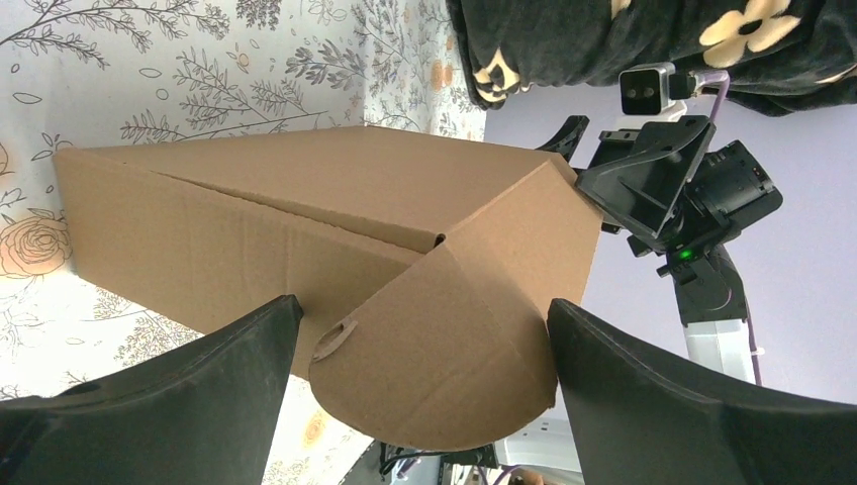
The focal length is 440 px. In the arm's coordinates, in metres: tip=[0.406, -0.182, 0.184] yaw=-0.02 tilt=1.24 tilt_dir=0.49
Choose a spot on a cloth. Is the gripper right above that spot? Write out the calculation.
Cloth: at (126, 71)
Spot straight below the gripper: (424, 301)
Offset right in the picture ≈ 0.036 m, after correcting for the viewing angle (in raw pixels, the point is left of the landing spot)
Offset up in the picture ≈ 0.073 m
Picture right, in the arm's axes = (cos(yaw), sin(yaw)) = (cos(-0.02), sin(-0.02)) = (1.000, -0.020)
Picture up, in the arm's axes = (-sin(yaw), cos(yaw)) = (0.020, 1.000)
Move = offset right · picture right + offset up · picture up = 0.036 · (1.000, -0.020) + 0.073 · (0.020, 1.000) = (0.037, 0.072) m
Goal = tip + move = (0.406, -0.182) + (0.037, 0.072) = (0.443, -0.110) m
Distance to move = √(0.037² + 0.072²) = 0.081 m
Lined up (within 0.02 m)? 0.081 ≥ 0.02, so no
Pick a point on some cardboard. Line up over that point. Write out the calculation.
Cardboard: at (423, 232)
Spot straight below the gripper: (424, 301)
Offset right in the picture ≈ -0.010 m
Offset up in the picture ≈ 0.029 m
Picture right, in the arm's axes = (cos(yaw), sin(yaw)) = (cos(-0.02), sin(-0.02)) = (1.000, -0.020)
Picture up, in the arm's axes = (-sin(yaw), cos(yaw)) = (0.020, 1.000)
Move = offset right · picture right + offset up · picture up = -0.010 · (1.000, -0.020) + 0.029 · (0.020, 1.000) = (-0.009, 0.029) m
Goal = tip + move = (0.406, -0.182) + (-0.009, 0.029) = (0.397, -0.153) m
Distance to move = √((-0.009)² + 0.029²) = 0.030 m
Lined up to begin with (within 0.02 m)? 0.030 ≥ 0.02, so no
